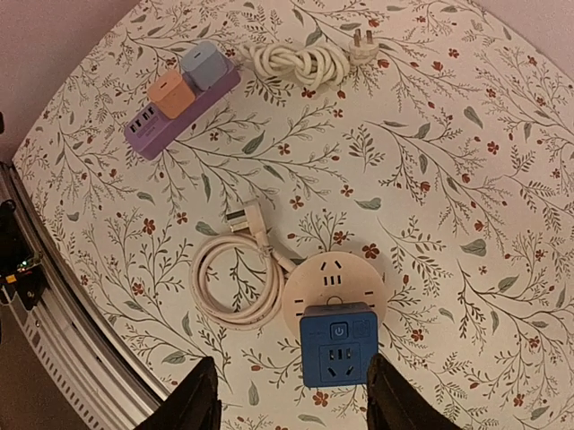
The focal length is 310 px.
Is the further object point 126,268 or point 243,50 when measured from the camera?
point 243,50

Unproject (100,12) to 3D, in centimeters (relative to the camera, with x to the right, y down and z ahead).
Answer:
(-35.5, -38.0, 41.5)

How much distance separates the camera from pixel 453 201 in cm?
30.6

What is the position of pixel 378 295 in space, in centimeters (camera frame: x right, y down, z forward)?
(8.4, 7.7, 27.2)

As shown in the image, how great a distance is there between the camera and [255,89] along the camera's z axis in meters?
0.357

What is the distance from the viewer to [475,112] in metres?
0.319

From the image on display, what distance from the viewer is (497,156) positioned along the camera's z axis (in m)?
0.307

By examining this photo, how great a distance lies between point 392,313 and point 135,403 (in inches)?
13.13

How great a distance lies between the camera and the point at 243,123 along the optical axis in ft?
1.148

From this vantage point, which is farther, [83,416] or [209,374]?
[83,416]

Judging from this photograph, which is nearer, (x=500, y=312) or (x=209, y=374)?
(x=209, y=374)

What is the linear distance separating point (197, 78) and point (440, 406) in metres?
0.456

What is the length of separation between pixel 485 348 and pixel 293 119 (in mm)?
346

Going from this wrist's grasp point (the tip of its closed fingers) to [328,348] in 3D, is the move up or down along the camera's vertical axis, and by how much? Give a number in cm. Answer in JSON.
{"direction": "down", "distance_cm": 4.9}

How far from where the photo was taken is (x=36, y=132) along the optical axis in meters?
0.403

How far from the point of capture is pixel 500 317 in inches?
10.86

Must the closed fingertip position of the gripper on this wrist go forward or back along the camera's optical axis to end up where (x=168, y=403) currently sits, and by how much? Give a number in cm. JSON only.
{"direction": "back", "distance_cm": 2.9}

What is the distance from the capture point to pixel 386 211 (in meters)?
0.313

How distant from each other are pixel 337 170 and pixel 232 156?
0.393 feet

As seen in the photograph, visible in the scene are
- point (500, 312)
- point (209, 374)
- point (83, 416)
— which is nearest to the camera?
point (209, 374)

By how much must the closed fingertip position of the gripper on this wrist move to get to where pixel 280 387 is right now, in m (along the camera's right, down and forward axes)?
(-0.010, 0.135, 0.201)

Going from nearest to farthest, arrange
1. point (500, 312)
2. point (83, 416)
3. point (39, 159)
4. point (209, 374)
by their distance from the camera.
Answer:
point (209, 374) → point (500, 312) → point (83, 416) → point (39, 159)

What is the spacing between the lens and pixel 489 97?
32.0cm

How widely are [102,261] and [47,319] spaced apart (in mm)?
152

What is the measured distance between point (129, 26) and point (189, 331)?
49.6 cm

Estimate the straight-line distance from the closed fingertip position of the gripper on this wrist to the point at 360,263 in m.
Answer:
0.198

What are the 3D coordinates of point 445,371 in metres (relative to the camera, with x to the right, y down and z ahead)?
(0.172, 0.173, 0.275)
